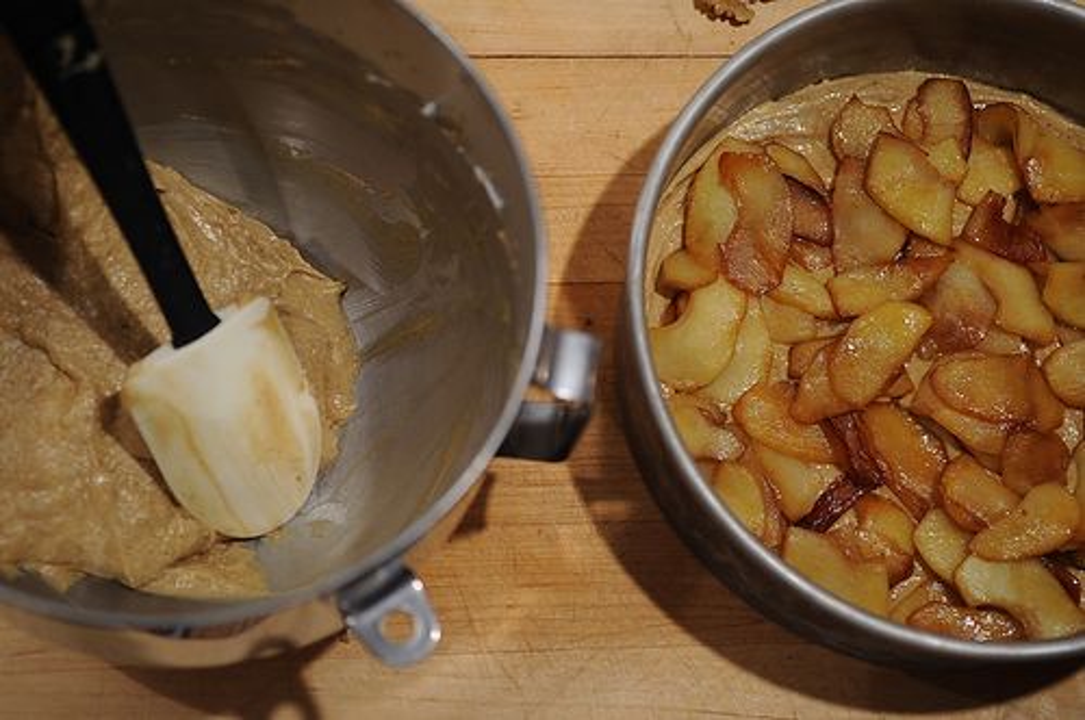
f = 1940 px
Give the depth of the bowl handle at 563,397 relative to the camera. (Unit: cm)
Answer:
About 64.5 cm.
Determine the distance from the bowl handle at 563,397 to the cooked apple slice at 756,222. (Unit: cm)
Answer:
They're about 15.9 cm apart.
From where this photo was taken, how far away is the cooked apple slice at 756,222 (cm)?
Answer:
76.7 cm, roughly.
